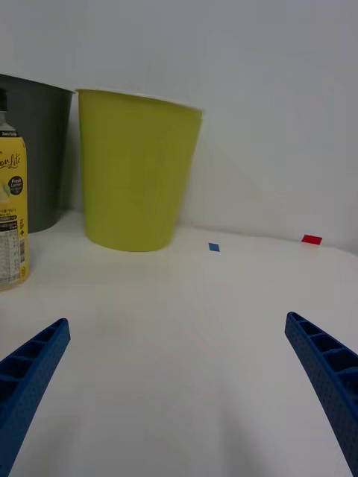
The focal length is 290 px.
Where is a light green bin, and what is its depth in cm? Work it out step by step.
Location: (138, 171)
Edges: (119, 249), (141, 97)
Size in the image = √((141 - 119)² + (249 - 97)²) = 154 px
Real size ≈ 22.6 cm
Depth = focal length · real size / size in the image = 290 · 22.6 / 154 = 42.6 cm
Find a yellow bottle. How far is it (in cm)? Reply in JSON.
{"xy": [11, 216], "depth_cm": 30.0}
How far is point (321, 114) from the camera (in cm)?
55.3
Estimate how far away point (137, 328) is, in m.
0.300
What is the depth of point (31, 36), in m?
0.489
